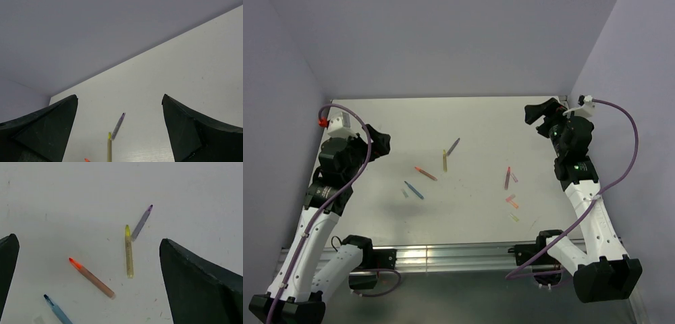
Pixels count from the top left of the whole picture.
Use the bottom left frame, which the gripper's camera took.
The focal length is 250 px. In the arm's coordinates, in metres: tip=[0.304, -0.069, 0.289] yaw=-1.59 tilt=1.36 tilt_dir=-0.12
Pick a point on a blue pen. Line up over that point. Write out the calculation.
Blue pen: pixel (66, 321)
Spot straight below the gripper: (15, 296)
Error right in the picture ≈ 0.083 m
Error up in the picture ≈ -0.033 m
Picture right, in the arm's axes = (cos(yaw), sin(yaw)) = (cos(-1.59), sin(-1.59)) = (-0.019, -1.000)
Picture up, in the arm's axes = (-sin(yaw), cos(yaw)) = (1.000, -0.019)
Move = error right × picture right + error up × picture up = 0.083 × (-0.019, -1.000) + (-0.033) × (1.000, -0.019) = (-0.035, -0.082) m
Target = tip + move = (0.304, -0.069) + (-0.035, -0.082) = (0.269, -0.151) m
Distance to move = √((-0.035)² + (-0.082)²) = 0.089 m
Already lined up (within 0.02 m)? 0.089 ≥ 0.02, so no
